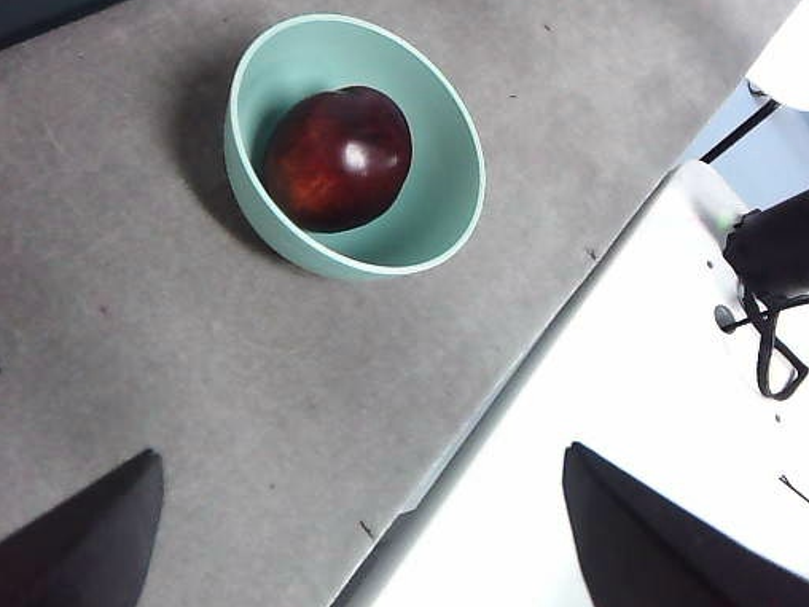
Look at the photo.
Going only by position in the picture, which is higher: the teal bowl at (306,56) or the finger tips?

The teal bowl at (306,56)

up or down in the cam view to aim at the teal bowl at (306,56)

up

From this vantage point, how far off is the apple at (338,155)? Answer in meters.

0.30

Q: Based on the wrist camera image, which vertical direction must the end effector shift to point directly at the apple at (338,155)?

up

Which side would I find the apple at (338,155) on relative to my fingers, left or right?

left

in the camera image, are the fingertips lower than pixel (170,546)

No

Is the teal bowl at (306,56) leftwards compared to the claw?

Yes

